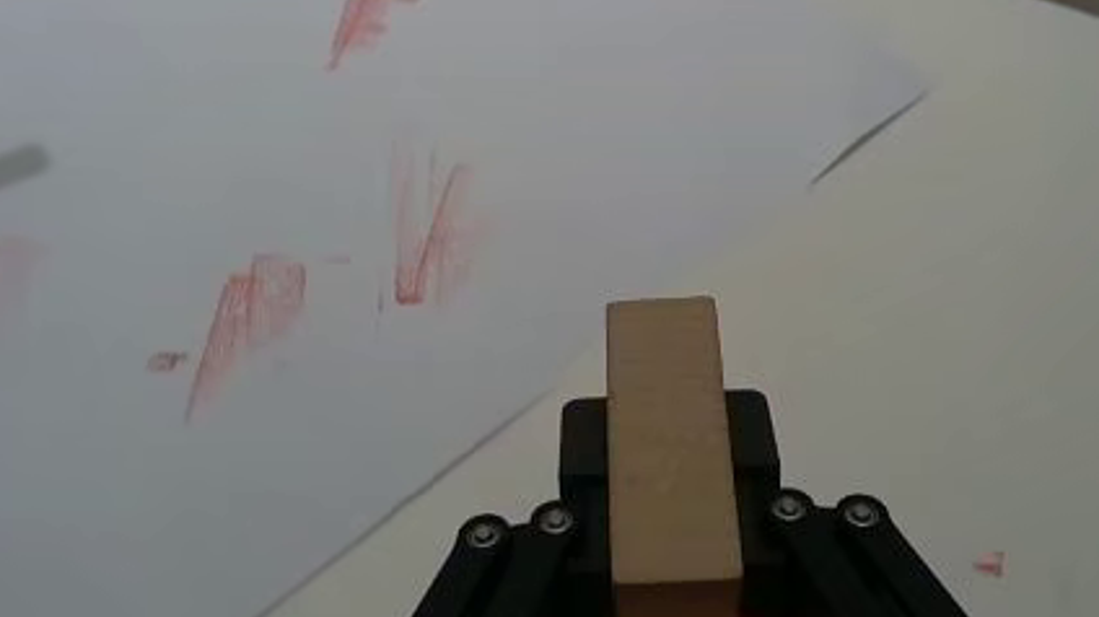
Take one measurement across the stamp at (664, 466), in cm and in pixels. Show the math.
True span ≈ 1.8 cm
Opposite edges: (606, 469), (733, 464)
Span in pixels = √((733 - 606)² + (469 - 464)²) = 127 px
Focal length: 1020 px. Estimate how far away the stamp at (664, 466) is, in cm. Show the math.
Distance from the camera = focal length · true span / span in pixels = 1020 · 1.8 / 127 = 14.5 cm
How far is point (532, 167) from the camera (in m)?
0.279
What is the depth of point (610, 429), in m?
0.149
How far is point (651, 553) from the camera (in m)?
0.138
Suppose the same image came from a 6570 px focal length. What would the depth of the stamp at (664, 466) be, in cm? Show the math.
Distance from the camera = focal length · true span / span in pixels = 6570 · 1.8 / 127 = 93.1 cm
